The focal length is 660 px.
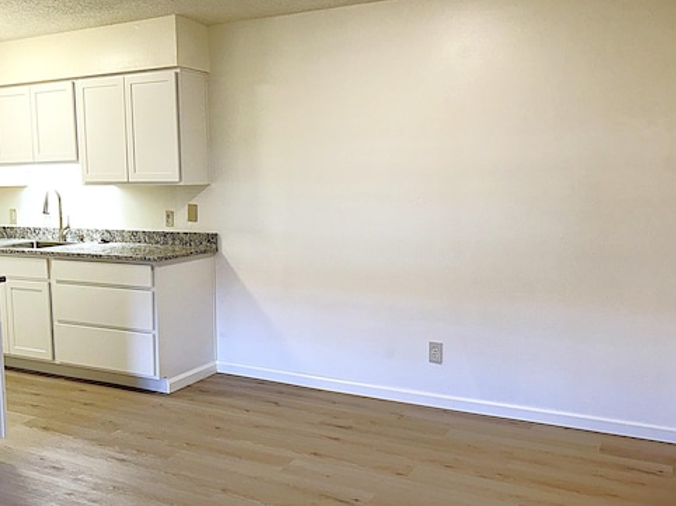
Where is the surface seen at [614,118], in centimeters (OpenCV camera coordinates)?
(135, -66, 330)

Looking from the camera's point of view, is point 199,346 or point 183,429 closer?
point 183,429

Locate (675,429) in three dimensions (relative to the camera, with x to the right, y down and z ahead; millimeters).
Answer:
(1643, 862, 3342)

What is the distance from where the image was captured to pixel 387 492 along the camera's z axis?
9.22 feet

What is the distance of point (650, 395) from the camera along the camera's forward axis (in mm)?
3372

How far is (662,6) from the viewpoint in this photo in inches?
125

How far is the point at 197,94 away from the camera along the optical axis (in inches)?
166

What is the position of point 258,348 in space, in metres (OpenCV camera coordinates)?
(-0.53, 0.63, 4.37)

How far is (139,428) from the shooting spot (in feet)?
11.5

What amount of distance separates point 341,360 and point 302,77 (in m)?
1.76

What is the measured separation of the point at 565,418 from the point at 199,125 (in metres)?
2.79

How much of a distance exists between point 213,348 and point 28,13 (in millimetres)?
2414

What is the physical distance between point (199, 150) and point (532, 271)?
2.20 meters

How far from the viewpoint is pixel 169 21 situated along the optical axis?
3969mm

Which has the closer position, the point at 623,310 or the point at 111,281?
the point at 623,310

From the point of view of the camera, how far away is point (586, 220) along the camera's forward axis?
339 cm

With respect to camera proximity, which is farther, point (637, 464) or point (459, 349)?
point (459, 349)

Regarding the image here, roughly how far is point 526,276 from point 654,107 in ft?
3.35

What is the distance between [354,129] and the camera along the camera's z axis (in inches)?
154

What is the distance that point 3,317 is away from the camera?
452 cm

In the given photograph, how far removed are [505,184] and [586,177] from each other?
1.31 feet
